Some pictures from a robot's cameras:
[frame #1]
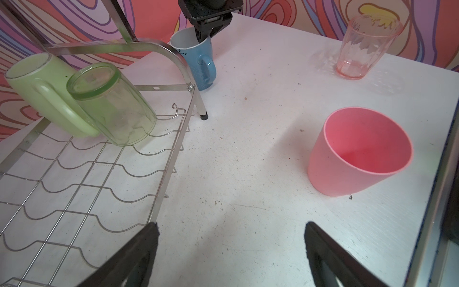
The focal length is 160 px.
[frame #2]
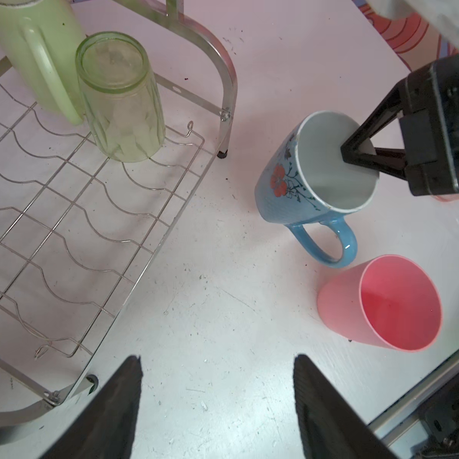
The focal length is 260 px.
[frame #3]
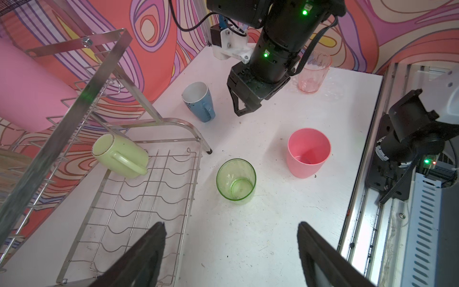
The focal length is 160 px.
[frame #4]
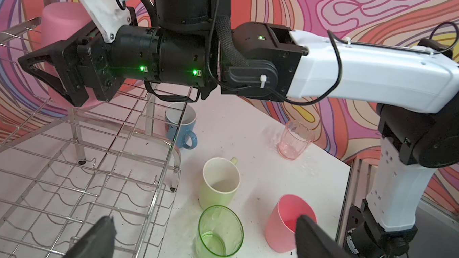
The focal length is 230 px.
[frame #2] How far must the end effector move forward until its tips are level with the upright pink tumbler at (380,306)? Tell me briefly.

16.4 centimeters or so.

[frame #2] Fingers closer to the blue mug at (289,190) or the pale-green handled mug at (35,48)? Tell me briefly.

The closer one is the blue mug.

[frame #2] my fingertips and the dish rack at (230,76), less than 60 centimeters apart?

yes

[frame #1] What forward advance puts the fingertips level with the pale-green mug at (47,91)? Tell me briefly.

Approximately 15.8 centimeters.

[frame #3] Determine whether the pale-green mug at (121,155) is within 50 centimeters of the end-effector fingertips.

yes

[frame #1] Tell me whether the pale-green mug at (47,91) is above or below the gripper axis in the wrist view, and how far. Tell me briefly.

About 4.7 centimeters up.

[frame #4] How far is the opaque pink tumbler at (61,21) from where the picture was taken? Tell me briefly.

Roughly 23.9 centimeters from the viewpoint.

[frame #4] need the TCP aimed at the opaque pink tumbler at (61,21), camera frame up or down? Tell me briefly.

Shift up, then it points at the opaque pink tumbler at (61,21).

